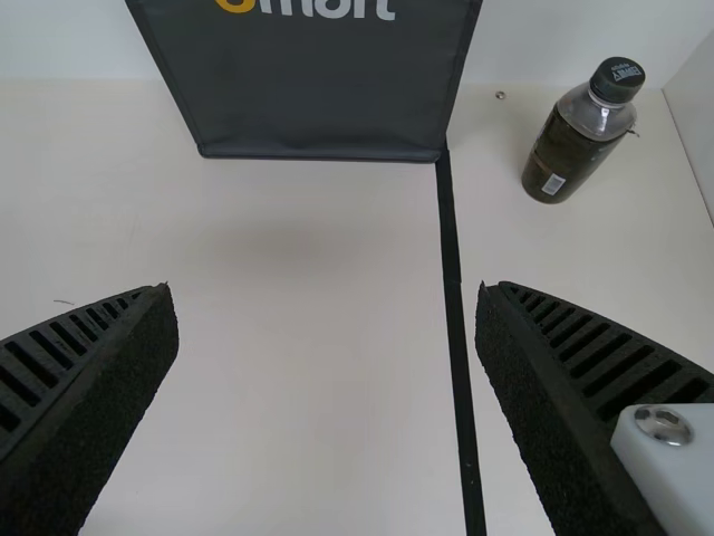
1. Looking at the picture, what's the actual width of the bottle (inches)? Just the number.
2.7
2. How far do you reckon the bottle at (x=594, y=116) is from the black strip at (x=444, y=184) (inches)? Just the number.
6.8
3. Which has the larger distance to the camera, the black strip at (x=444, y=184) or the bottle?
black strip
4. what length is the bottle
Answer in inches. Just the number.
6.5
